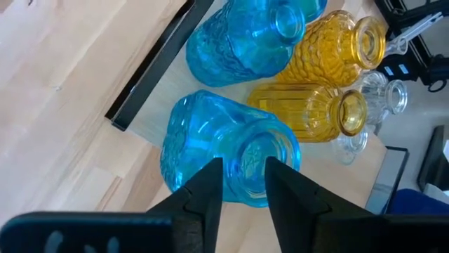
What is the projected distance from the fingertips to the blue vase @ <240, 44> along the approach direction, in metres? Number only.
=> 0.068
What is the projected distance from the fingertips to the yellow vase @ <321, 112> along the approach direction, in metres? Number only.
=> 0.082
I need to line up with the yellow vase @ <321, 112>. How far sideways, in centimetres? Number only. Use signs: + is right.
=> 6.8
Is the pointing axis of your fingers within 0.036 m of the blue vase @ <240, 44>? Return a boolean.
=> False
